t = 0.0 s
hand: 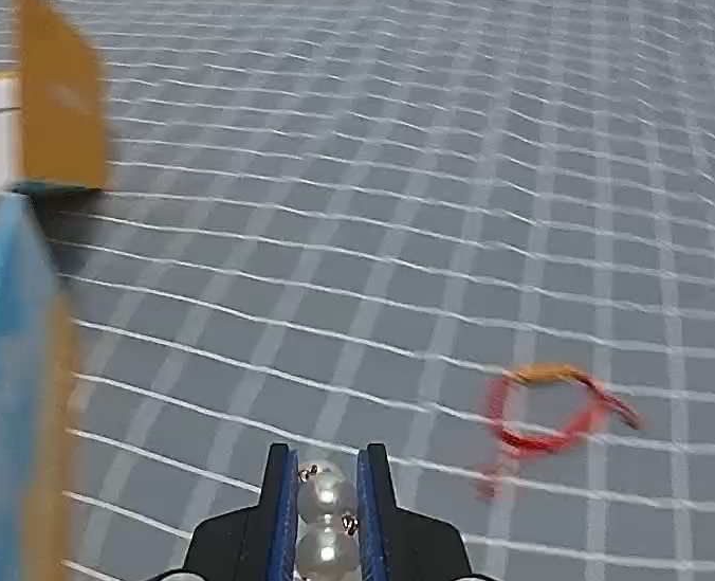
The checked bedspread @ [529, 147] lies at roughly 21.2 inches from the camera.
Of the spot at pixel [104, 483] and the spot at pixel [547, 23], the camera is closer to the spot at pixel [104, 483].
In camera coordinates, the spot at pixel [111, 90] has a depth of 25.1 inches.
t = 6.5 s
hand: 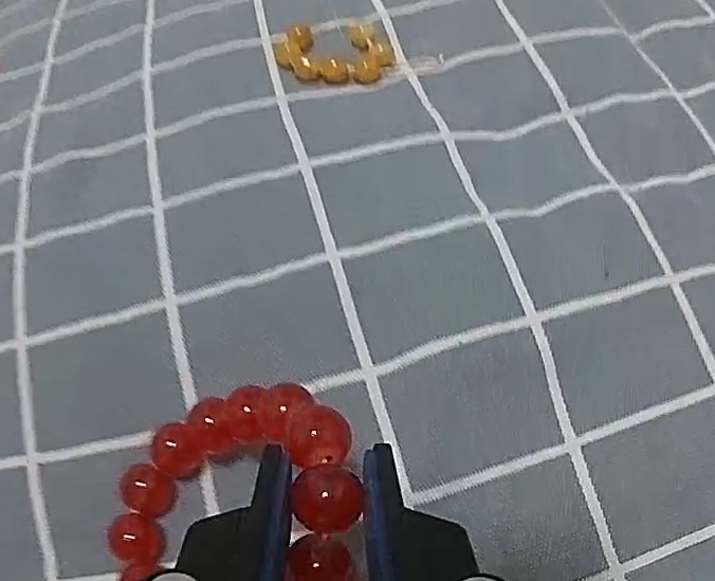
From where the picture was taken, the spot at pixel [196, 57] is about 9.6 inches away.
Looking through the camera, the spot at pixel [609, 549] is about 5.7 inches away.
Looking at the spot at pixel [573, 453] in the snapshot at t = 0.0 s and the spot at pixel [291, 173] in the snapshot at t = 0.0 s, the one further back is the spot at pixel [291, 173] in the snapshot at t = 0.0 s.
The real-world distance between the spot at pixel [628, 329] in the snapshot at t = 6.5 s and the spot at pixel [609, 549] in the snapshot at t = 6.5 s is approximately 2.5 inches.
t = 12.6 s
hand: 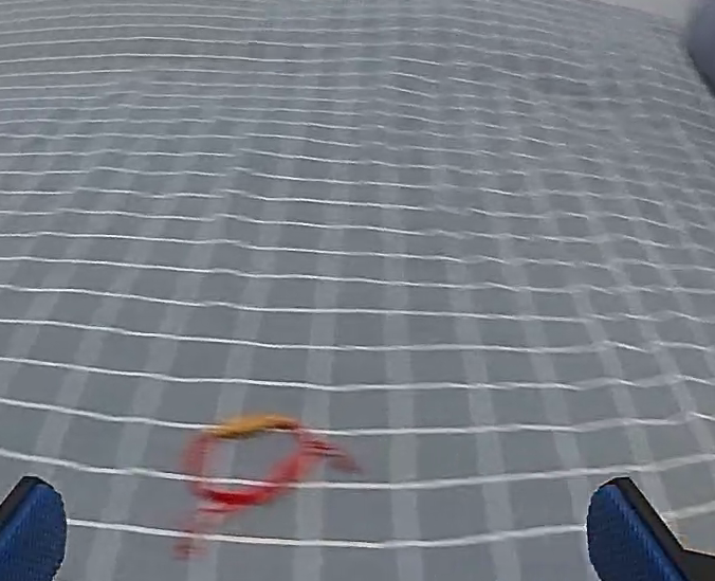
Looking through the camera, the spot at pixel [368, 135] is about 26.4 inches away.
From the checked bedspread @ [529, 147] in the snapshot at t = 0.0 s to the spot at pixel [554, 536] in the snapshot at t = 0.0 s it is 13.8 inches.
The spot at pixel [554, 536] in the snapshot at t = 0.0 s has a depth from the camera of 11.5 inches.
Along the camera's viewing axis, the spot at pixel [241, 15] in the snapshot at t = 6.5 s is 10.2 inches out.
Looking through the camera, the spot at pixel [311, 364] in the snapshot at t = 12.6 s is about 15.9 inches away.
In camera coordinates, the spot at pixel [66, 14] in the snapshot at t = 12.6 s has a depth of 33.7 inches.
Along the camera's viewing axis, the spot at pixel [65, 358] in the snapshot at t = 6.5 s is 6.9 inches out.
